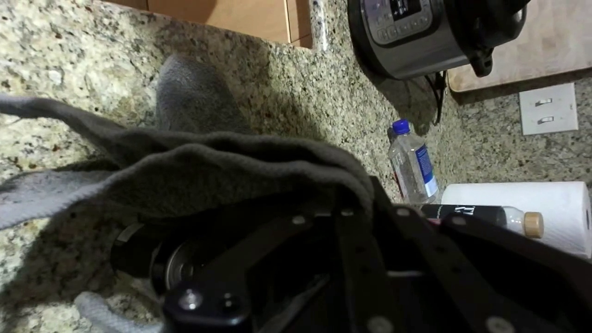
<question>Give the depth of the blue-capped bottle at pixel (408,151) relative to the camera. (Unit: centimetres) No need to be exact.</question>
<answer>About 67 centimetres</answer>
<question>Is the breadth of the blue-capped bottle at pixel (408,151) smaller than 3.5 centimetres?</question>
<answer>No</answer>
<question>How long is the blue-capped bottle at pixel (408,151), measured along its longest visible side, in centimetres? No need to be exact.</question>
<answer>About 18 centimetres</answer>
